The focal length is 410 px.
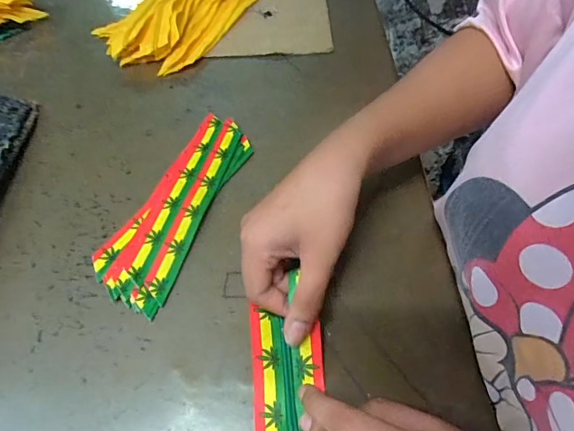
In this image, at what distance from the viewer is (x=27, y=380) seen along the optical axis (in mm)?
271

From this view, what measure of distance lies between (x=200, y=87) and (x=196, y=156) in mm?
107

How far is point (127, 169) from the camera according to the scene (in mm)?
372

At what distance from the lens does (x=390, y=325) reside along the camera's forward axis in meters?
0.290

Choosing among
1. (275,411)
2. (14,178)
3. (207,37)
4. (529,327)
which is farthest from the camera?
(207,37)

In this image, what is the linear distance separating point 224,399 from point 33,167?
27.1cm

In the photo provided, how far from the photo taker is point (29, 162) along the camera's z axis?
37.2 centimetres

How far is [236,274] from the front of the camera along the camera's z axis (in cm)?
31.2

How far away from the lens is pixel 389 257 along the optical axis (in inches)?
12.43

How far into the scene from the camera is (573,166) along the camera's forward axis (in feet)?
0.593

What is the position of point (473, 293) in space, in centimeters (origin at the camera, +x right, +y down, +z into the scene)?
(11.0, 4.6, 24.7)

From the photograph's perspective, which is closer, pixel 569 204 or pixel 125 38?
pixel 569 204

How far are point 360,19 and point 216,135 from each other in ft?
0.823

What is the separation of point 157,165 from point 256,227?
0.546ft

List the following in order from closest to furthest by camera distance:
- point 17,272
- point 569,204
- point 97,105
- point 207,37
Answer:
point 569,204
point 17,272
point 97,105
point 207,37

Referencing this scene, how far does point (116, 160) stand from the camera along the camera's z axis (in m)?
0.377

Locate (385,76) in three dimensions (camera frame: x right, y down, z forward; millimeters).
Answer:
(106, -152, 445)

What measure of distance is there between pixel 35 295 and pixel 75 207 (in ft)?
0.263

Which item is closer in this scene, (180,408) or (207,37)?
(180,408)

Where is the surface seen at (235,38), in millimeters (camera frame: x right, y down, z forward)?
(-60, -208, 478)

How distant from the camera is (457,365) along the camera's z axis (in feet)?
0.891

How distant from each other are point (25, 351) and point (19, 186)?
0.489 ft
